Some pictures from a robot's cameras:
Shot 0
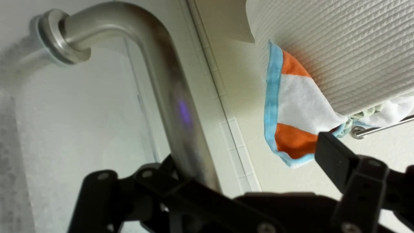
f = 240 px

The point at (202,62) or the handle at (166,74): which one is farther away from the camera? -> point at (202,62)
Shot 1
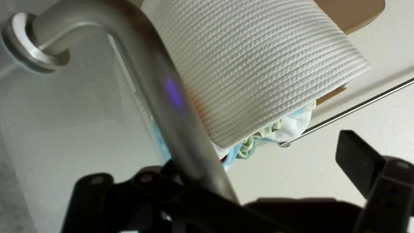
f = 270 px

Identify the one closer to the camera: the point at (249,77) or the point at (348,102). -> point at (249,77)
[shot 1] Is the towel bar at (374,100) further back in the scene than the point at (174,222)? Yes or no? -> yes
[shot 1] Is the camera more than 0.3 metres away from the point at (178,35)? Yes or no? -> yes
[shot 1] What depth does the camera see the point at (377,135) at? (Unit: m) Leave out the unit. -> 0.980
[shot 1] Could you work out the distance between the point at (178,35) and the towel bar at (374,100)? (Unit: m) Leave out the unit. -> 0.809
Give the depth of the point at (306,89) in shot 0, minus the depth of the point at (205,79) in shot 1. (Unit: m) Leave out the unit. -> -0.059
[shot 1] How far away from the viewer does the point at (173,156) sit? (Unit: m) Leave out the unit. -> 0.118
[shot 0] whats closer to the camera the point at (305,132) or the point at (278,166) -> point at (305,132)
